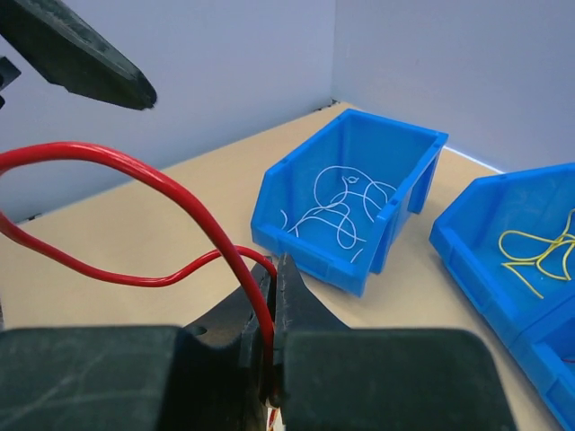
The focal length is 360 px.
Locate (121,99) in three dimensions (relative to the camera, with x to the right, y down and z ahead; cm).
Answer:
(-5.7, -4.1, 12.0)

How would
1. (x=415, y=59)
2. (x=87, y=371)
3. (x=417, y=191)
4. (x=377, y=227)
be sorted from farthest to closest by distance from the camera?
1. (x=415, y=59)
2. (x=417, y=191)
3. (x=377, y=227)
4. (x=87, y=371)

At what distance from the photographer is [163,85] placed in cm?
59.8

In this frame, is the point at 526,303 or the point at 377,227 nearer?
the point at 377,227

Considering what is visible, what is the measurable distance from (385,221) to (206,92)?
45.8 centimetres

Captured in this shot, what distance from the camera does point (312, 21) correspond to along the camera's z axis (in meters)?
0.71

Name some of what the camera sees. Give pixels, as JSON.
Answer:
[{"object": "red cable", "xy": [136, 171]}]

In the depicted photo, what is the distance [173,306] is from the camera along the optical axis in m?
0.40

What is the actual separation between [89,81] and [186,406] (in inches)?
4.87

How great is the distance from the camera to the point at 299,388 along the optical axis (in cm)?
3.0

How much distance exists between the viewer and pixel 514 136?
55.0 cm

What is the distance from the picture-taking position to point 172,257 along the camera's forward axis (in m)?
0.46

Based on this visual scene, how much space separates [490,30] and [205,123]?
1.623 ft

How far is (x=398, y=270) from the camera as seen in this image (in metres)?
0.44

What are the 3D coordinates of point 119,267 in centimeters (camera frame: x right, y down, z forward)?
(-21.5, 6.2, 44.9)

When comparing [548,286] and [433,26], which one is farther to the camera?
[433,26]

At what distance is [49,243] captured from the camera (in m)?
0.48

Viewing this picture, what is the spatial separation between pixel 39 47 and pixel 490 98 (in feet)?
1.99
